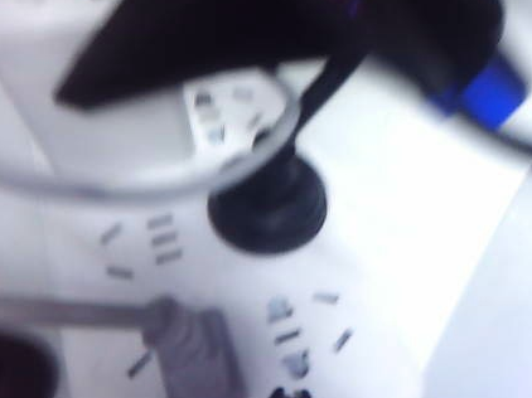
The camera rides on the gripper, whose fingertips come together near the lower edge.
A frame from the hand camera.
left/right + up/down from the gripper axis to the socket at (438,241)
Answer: Move 4.3 cm right and 5.2 cm down.
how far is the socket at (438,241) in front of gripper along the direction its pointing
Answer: Looks like 11.3 cm.
